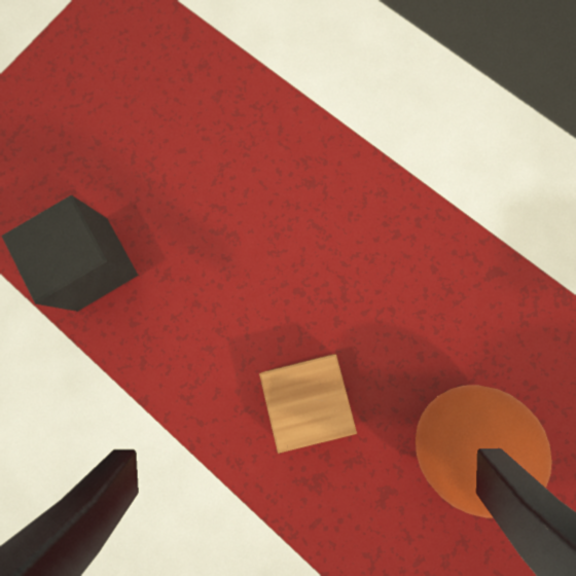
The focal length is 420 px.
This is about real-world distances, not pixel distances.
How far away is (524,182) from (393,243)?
0.08 m

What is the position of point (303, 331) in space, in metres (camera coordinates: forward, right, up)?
(0.237, 0.009, -0.024)

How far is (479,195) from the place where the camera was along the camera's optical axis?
0.24 m

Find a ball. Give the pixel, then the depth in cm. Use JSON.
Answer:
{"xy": [471, 430], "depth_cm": 17.5}

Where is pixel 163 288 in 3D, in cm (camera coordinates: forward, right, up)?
(24.5, -7.2, 0.0)

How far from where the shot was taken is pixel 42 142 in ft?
0.86

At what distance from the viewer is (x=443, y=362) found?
0.754ft

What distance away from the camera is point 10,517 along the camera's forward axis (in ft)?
0.76

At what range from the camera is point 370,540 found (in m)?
0.22

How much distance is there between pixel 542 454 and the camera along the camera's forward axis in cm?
17.3

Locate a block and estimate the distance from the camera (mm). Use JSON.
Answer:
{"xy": [308, 403], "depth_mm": 209}

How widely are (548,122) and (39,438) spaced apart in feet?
1.12

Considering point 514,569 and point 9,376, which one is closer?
point 514,569

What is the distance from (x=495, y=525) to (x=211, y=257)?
0.678 feet

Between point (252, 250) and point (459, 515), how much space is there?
179 mm

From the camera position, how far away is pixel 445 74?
256 mm

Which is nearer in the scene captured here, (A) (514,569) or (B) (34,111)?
(A) (514,569)

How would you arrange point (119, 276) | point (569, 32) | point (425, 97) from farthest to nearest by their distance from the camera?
1. point (569, 32)
2. point (425, 97)
3. point (119, 276)

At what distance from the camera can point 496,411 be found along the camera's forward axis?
0.583 feet
